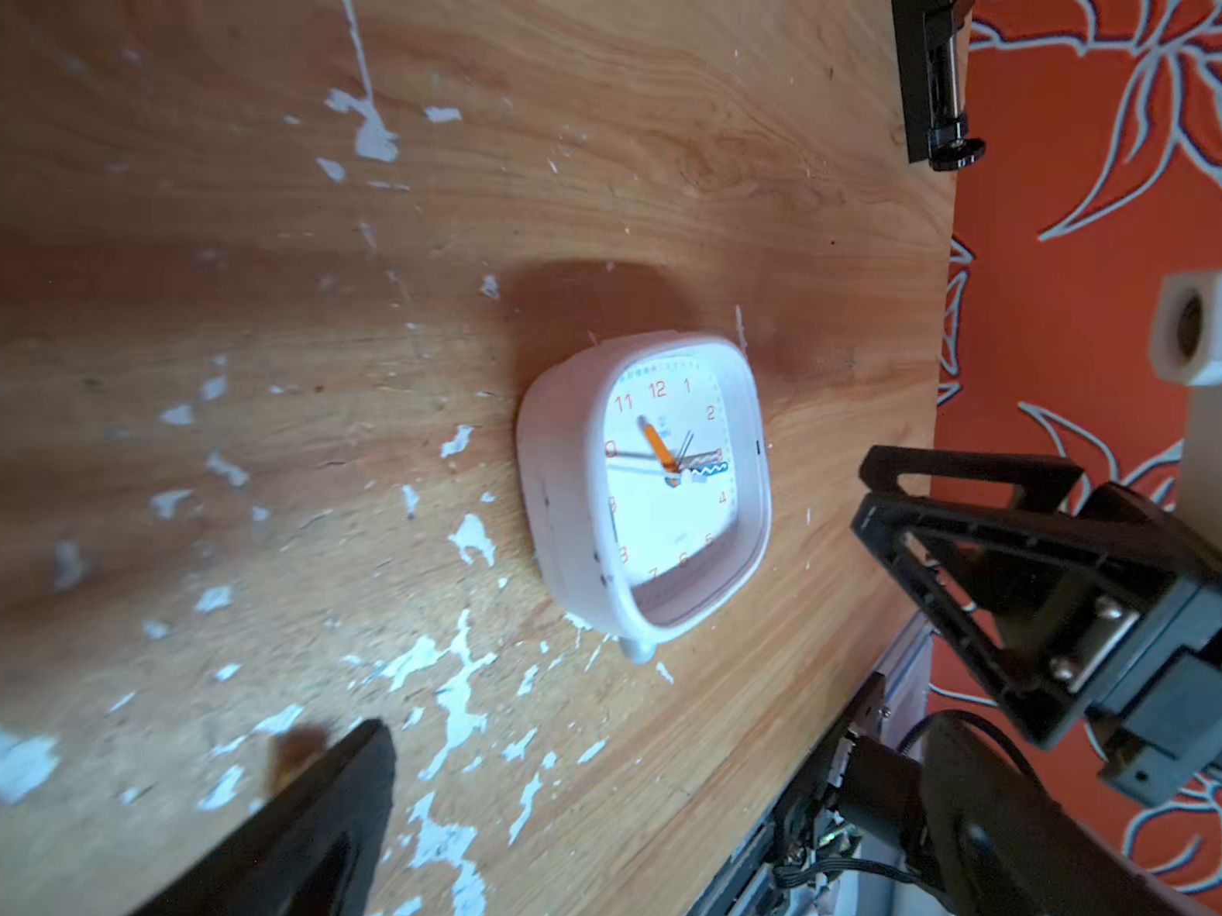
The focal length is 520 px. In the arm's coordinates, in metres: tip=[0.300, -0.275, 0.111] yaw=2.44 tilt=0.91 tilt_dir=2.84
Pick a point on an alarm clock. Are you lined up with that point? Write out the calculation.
Alarm clock: at (641, 450)
Spot straight below the gripper: (423, 603)
Error right in the image ~ 0.061 m
Error up in the image ~ 0.038 m
Image right, in the arm's axes = (cos(yaw), sin(yaw)) = (cos(2.44), sin(2.44)) = (-0.764, 0.645)
Image up, in the arm's axes = (-sin(yaw), cos(yaw)) = (-0.645, -0.764)
Move = error right * image right + error up * image up = 0.061 * (-0.764, 0.645) + 0.038 * (-0.645, -0.764) = (-0.071, 0.010) m
Target = tip + move = (0.300, -0.275) + (-0.071, 0.010) = (0.229, -0.265) m
Distance to move = sqrt((-0.071)**2 + 0.010**2) = 0.072 m
Lined up (within 0.02 m)? 0.072 >= 0.02, so no
